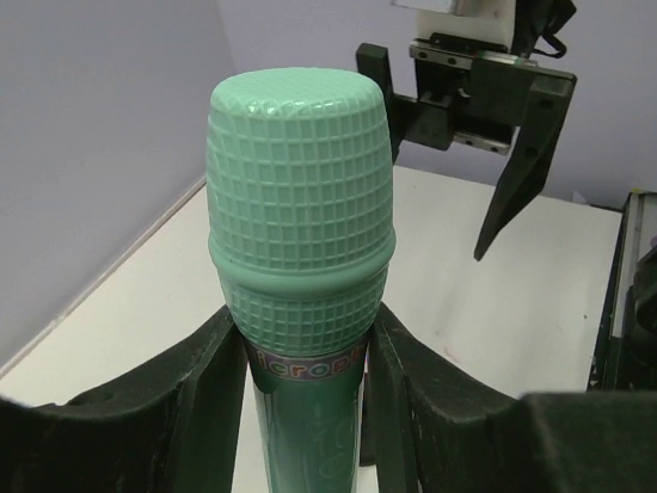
**In terms of distance to the camera, which is greater: the point at 618,131 or the point at 298,388?**
point at 618,131

**I want to know how far the point at 300,41 is from the camera. Measure in m.**
0.838

**The point at 368,73 closer than the point at 544,257?**
Yes

**how far away is the point at 504,490 from the camera in this shot
Measure in m.**
0.036

**Quick one: depth of the point at 459,129? Measure in m.**
0.353

